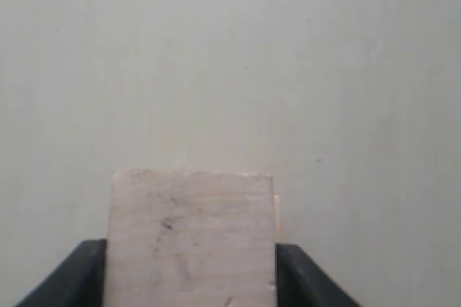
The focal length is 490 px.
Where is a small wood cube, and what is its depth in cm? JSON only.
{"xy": [189, 269], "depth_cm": 10.0}
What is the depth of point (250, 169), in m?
0.358
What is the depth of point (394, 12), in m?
0.384
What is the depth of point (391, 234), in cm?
33.6
